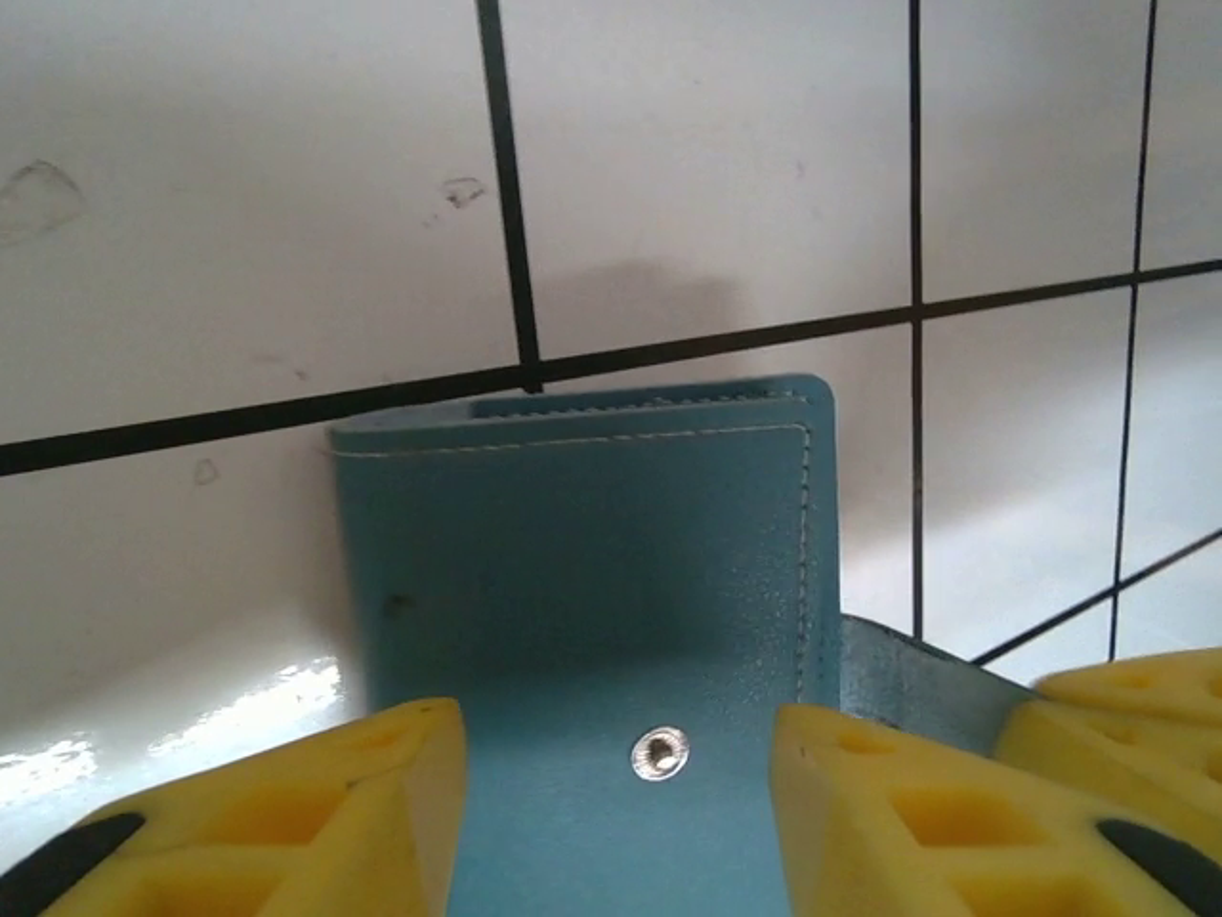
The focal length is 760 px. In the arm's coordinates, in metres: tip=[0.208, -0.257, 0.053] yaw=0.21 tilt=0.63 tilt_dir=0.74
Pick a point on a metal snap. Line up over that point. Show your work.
Metal snap: at (659, 755)
Spot straight below the gripper: (532, 669)
Error right in the picture: about 0.019 m
Error up in the picture: about -0.017 m
Picture right, in the arm's axes = (cos(yaw), sin(yaw)) = (cos(0.21), sin(0.21)) = (0.978, 0.208)
Picture up, in the arm's axes = (-sin(yaw), cos(yaw)) = (-0.208, 0.978)
Move = error right * picture right + error up * picture up = 0.019 * (0.978, 0.208) + (-0.017) * (-0.208, 0.978) = (0.022, -0.013) m
New position = tip + move = (0.208, -0.257) + (0.022, -0.013) = (0.230, -0.270) m
Distance to move = sqrt(0.022^2 + (-0.013)^2) = 0.026 m
Already lined up (within 0.02 m)? 0.026 >= 0.02, so no
